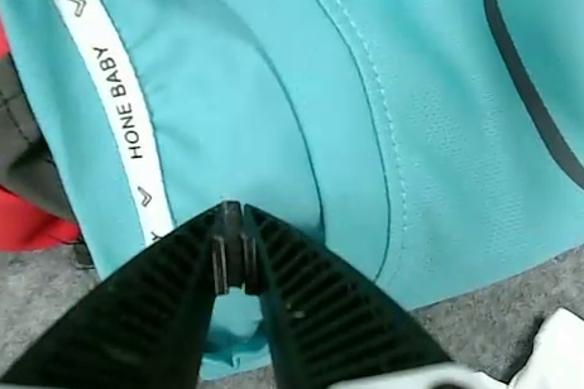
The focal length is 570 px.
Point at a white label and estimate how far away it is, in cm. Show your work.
Location: (94, 32)
Edge pixels: (88, 71), (127, 56)
Apparent size = √((127 - 88)² + (71 - 56)²) = 42 px
Actual size ≈ 1.1 cm
Distance = focal length · actual size / apparent size = 570 · 1.1 / 42 = 14.9 cm
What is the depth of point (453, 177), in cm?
16.6
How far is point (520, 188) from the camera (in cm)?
16.9
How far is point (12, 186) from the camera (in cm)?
16.3
